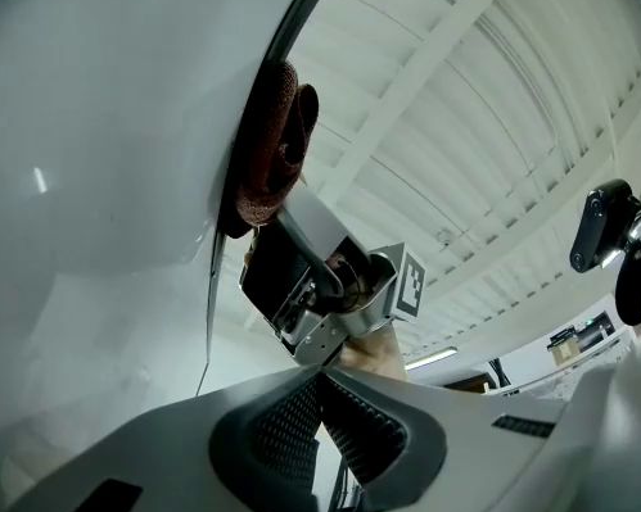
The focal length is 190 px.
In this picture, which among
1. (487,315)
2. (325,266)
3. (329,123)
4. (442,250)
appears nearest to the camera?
(325,266)

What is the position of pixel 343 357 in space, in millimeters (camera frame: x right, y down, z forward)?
(21, 92, 163)

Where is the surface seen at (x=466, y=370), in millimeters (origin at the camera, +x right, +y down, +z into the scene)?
(2856, 2202, 2902)

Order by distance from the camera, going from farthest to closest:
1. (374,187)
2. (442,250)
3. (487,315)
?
(487,315)
(442,250)
(374,187)

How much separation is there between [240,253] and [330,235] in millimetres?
1986

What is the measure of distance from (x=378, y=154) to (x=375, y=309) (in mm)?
1245

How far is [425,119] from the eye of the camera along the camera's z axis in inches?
36.95

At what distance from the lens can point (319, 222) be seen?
0.471 feet

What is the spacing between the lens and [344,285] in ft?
0.52

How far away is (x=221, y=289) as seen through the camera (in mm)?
2512

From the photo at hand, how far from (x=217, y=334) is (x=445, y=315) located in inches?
129.40

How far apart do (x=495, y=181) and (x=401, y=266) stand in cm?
159.4

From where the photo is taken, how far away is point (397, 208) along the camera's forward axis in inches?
54.19

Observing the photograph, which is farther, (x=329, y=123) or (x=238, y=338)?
(x=238, y=338)

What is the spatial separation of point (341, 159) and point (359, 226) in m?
0.55

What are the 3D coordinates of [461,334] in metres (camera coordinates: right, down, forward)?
(2.305, 1.260, 2.619)

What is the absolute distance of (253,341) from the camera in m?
2.84

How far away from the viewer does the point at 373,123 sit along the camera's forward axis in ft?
3.19

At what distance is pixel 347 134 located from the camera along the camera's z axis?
1074 millimetres

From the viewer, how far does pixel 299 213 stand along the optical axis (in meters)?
0.14

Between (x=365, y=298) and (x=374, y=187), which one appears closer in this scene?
(x=365, y=298)

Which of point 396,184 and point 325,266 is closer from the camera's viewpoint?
point 325,266

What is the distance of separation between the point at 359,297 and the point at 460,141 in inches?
55.11
